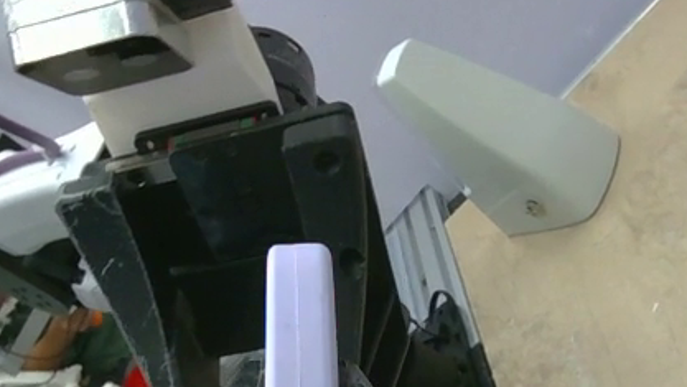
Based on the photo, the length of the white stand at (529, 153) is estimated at 18.6 cm.
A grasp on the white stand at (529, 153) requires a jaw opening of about 10.1 cm.
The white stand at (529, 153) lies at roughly 56.4 cm from the camera.
